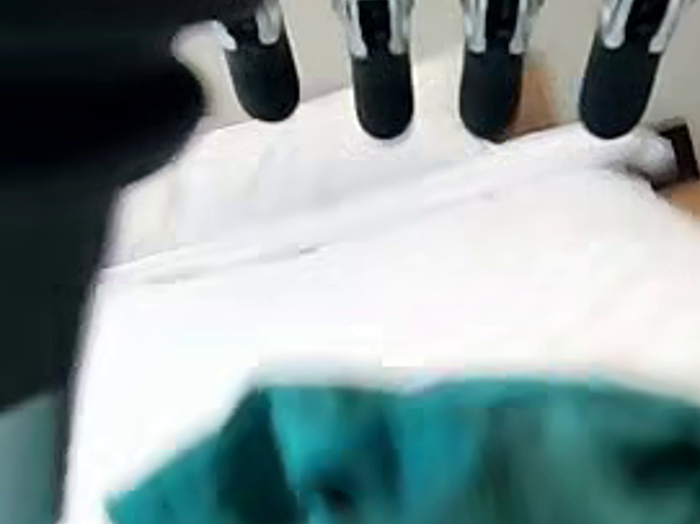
Which is the closer of the two, pixel (610,37) or pixel (133,29)?
Answer:
pixel (133,29)
What's the camera's distance to pixel (179,101)? I need it in meters.
Answer:
0.075 meters
Checking: how far is pixel (11,388) from my camera right now? I need it in meters.
Answer:
0.089 meters
checking depth order, pixel (202,1) or pixel (11,370) nearer the camera?
Answer:
pixel (202,1)
I'm wondering how far pixel (202,1) is from pixel (133,29). I need it in meters.
Answer:
0.006 meters
How far does pixel (117,148) lie from the point of view of this shot? I need it in meters.
Answer:
0.071 meters
